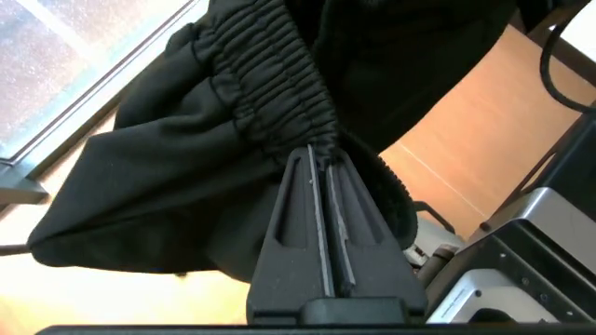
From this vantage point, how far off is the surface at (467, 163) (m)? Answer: 1.250 m
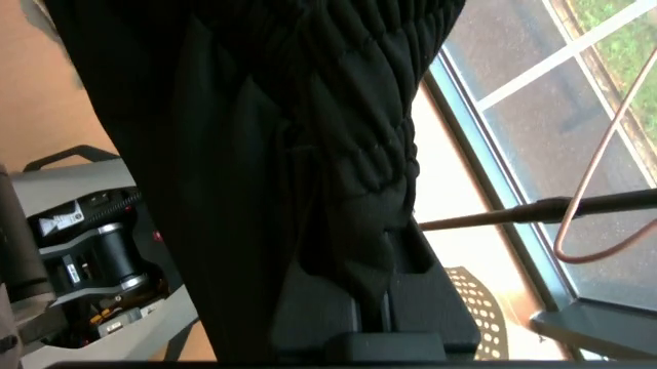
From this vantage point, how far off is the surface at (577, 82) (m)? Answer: 0.885 m
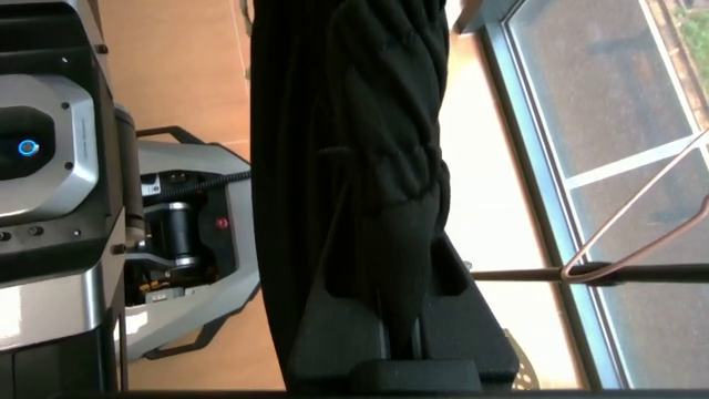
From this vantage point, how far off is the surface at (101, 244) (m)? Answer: 0.336 m
